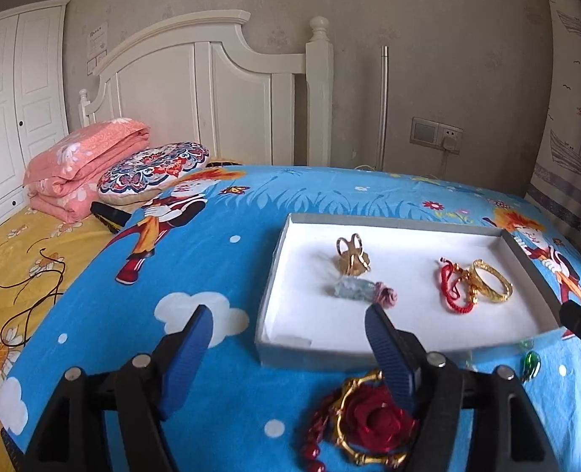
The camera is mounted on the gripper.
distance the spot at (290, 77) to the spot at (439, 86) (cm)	48.1
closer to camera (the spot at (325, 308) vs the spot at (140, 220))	spot at (325, 308)
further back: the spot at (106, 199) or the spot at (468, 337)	spot at (106, 199)
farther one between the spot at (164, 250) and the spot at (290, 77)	spot at (290, 77)
